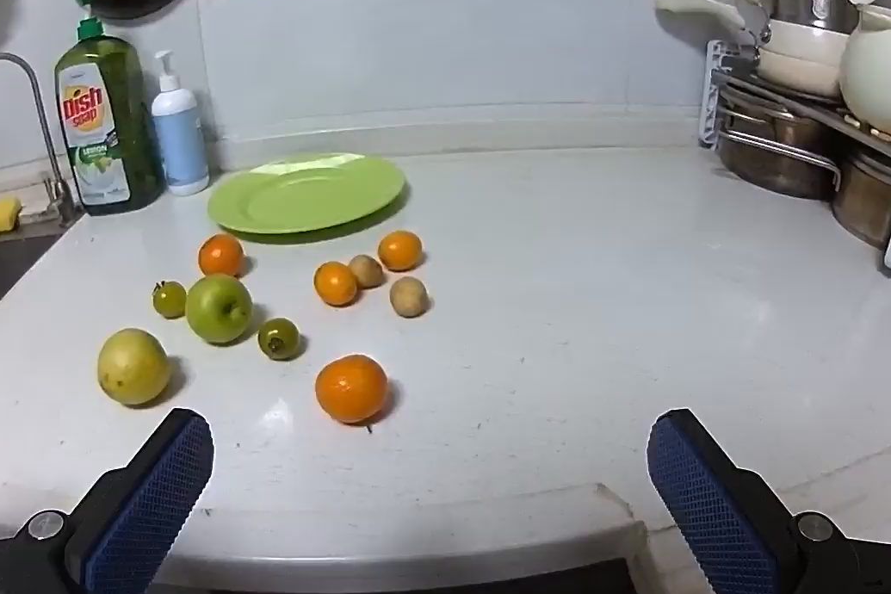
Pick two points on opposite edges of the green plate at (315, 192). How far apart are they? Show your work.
Actual size: about 21.8 cm
Edge pixels: (209, 214), (403, 175)
Apparent size = sqrt((403 - 209)^2 + (214 - 175)^2) = 198 px
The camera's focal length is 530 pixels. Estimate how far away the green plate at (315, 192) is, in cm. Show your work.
Distance = focal length * actual size / apparent size = 530 * 21.8 / 198 = 58.4 cm
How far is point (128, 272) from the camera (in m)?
0.462
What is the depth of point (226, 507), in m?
0.240
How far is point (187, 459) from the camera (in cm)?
9.5
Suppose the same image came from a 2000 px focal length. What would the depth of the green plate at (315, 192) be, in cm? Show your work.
Distance = focal length * actual size / apparent size = 2000 * 21.8 / 198 = 220.2 cm
